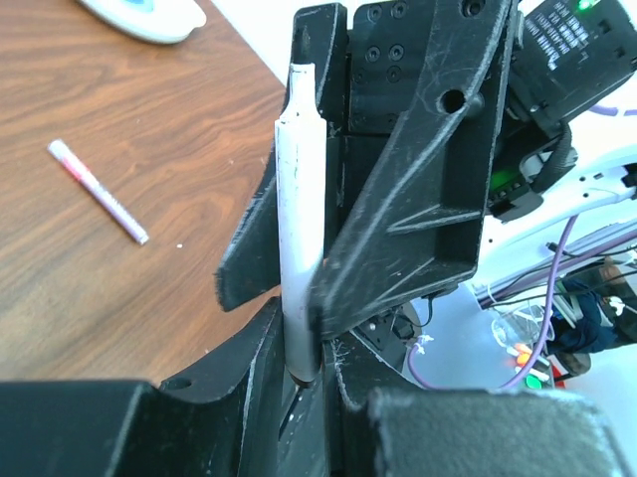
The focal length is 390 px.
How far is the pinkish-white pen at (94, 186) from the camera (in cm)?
35.0
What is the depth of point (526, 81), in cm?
19.4
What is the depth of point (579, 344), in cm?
126.2
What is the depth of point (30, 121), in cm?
35.0
